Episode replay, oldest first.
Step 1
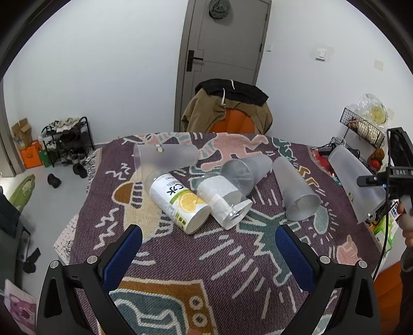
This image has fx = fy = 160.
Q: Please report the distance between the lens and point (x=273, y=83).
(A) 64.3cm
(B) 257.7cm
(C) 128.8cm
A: C
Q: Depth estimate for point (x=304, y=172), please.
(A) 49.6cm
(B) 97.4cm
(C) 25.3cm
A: A
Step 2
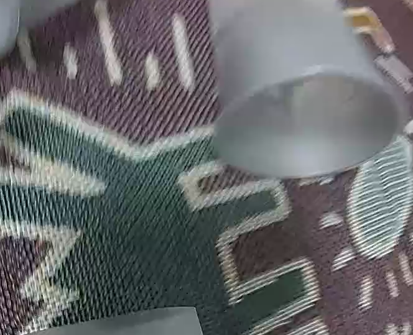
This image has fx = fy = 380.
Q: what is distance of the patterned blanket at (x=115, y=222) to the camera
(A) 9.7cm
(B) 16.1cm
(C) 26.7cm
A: B
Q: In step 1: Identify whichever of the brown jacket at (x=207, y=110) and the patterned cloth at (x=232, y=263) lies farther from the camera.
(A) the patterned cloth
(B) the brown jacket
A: B
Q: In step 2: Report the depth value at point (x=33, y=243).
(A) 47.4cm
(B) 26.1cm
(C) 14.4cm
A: C
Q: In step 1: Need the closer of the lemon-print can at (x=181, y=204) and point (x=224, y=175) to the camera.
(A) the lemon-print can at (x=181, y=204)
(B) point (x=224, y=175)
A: A
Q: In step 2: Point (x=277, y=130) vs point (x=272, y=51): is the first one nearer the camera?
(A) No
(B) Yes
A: A
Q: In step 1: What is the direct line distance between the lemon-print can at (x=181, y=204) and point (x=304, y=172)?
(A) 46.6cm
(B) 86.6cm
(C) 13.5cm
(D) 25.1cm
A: A
